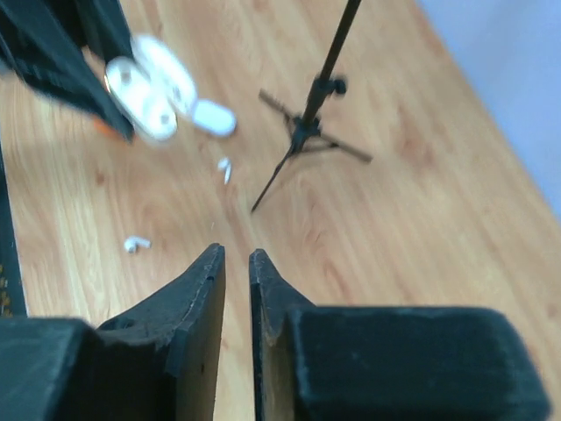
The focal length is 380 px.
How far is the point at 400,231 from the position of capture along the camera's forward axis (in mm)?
520

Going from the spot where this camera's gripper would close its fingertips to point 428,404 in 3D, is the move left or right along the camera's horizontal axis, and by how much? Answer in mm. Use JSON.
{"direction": "right", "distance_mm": 29}

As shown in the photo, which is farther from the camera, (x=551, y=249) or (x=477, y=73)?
(x=477, y=73)

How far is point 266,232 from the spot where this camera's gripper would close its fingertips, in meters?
0.343

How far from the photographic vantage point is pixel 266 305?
87mm

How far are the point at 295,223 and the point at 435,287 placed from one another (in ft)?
0.646

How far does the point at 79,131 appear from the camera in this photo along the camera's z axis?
1.640 feet

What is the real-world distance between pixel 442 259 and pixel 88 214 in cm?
46.7

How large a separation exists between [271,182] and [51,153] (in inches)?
11.82

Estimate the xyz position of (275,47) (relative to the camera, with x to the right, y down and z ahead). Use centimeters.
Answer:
(-0.9, -26.0, 60.0)

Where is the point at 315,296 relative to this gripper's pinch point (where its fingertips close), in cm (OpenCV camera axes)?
(6.0, 8.9, 32.4)

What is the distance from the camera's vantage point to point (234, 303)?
45.4cm

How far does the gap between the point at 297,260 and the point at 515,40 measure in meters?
0.434

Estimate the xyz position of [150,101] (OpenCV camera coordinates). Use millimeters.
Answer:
(-77, -65, 217)

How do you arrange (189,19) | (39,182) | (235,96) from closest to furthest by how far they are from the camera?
1. (39,182)
2. (235,96)
3. (189,19)

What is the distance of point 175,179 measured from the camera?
19.58 inches

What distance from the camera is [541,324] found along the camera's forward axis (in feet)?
1.655

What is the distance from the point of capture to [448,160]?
1.878ft

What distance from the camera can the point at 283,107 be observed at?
0.523m

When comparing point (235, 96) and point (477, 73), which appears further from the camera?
point (477, 73)

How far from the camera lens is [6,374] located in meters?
0.029

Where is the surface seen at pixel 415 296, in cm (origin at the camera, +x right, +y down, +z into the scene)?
(17.0, 11.0, 49.2)

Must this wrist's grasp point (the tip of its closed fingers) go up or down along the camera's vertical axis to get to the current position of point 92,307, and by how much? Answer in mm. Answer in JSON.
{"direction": "down", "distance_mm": 97}

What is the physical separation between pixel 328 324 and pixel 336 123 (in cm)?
55.6

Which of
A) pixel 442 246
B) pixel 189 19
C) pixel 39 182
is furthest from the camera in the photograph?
pixel 189 19

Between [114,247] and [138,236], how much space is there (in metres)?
0.032

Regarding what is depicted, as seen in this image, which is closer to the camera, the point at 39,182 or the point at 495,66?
the point at 39,182
